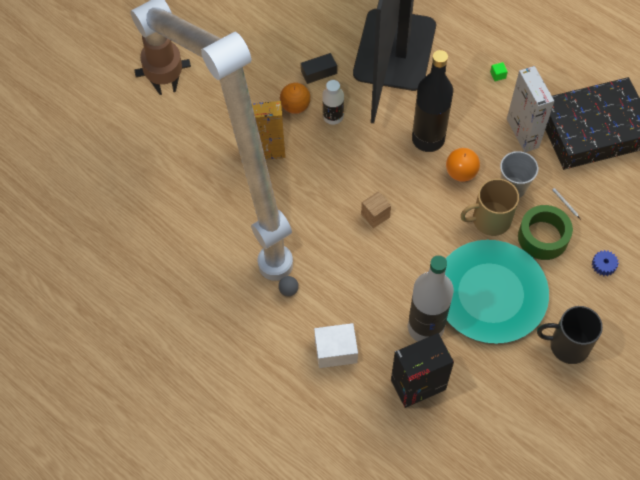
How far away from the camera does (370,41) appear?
246.2 cm

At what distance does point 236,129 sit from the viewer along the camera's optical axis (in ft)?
5.877

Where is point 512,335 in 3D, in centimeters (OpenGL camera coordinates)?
(39.3, -19.5, -210.6)

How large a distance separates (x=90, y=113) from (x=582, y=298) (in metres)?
1.181

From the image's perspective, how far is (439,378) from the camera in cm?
197.9

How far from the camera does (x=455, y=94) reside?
7.874 ft

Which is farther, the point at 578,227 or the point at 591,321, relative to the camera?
the point at 578,227

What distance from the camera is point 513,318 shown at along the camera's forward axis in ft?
6.998

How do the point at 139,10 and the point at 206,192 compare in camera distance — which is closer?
the point at 139,10

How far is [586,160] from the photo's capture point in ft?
7.518

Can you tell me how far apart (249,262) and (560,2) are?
1019 mm

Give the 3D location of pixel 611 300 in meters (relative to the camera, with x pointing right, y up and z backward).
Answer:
(0.609, -0.126, -2.155)

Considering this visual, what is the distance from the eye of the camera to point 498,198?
7.361 feet

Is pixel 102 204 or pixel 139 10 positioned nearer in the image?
pixel 139 10

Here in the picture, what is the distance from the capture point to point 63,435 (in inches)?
80.21

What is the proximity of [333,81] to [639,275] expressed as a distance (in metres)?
0.779

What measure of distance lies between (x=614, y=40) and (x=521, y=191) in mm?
515
